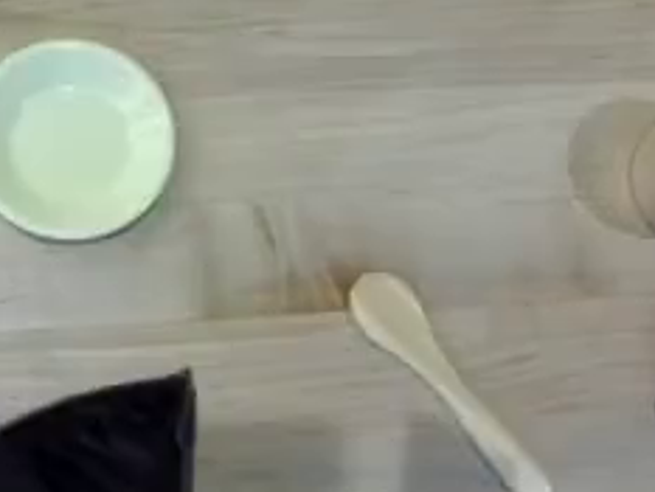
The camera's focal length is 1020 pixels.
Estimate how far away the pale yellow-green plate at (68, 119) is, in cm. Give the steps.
Actual size ≈ 7.9 cm
Edges: (70, 40), (70, 240)
Apparent size = 240 - 40 = 200 px
Distance = focal length · actual size / apparent size = 1020 · 7.9 / 200 = 40.3 cm
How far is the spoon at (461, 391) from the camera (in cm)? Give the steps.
Actual size ≈ 11.0 cm
Edges: (358, 279), (550, 488)
Apparent size = √((550 - 358)² + (488 - 279)²) = 284 px
Distance = focal length · actual size / apparent size = 1020 · 11.0 / 284 = 39.5 cm
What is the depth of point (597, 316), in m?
0.414
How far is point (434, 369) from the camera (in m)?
0.399
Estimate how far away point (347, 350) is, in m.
0.401
